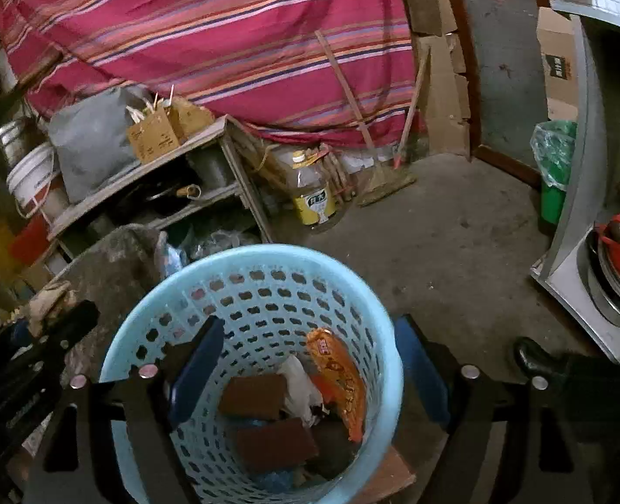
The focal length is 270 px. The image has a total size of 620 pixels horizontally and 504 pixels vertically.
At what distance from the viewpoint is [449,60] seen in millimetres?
988

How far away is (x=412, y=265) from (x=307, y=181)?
1.675 feet

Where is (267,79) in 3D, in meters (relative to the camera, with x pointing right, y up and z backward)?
(-0.178, 0.724, -0.948)

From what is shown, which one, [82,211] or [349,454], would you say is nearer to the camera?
[349,454]

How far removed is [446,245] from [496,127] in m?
0.753

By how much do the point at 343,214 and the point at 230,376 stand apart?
0.945m

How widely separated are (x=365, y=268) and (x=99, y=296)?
0.793 meters

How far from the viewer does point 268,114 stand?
104.1 centimetres

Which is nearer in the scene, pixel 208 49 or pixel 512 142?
pixel 208 49

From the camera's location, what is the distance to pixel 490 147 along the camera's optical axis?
1.104 meters

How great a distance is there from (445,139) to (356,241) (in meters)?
0.884

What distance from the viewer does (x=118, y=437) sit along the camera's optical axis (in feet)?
0.439

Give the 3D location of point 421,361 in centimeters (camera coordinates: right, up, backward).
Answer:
(4.2, -4.1, -8.9)

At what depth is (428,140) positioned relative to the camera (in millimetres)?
1336

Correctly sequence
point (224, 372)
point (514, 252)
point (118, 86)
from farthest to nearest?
1. point (514, 252)
2. point (118, 86)
3. point (224, 372)

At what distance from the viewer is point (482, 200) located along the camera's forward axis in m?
0.989

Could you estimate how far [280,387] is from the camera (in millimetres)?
293

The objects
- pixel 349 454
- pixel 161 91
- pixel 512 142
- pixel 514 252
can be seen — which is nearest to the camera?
pixel 349 454

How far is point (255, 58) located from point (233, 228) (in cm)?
73.4

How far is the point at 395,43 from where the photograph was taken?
976mm

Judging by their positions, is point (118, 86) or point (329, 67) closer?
point (118, 86)

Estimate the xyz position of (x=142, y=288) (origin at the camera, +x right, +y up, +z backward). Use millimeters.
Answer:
(-248, -56, -339)

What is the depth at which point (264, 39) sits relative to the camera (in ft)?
2.763
